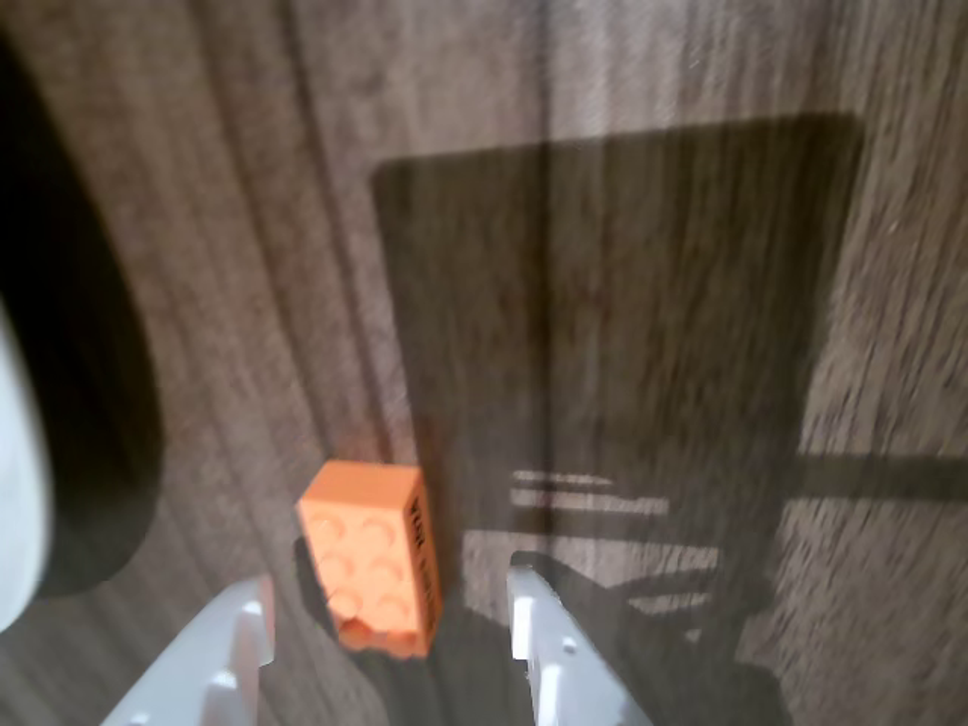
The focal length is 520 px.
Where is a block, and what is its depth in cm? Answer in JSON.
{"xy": [372, 555], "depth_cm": 9.0}
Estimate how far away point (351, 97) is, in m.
0.066
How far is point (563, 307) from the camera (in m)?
0.071
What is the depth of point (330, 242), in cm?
7.6
